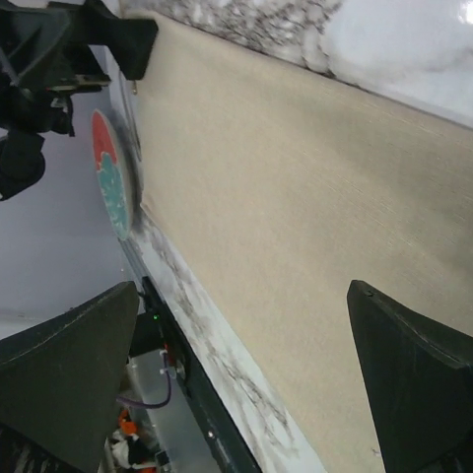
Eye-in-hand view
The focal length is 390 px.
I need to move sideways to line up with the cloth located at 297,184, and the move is 0.031 m to the right.
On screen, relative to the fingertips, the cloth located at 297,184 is higher.
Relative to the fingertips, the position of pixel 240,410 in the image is lower.
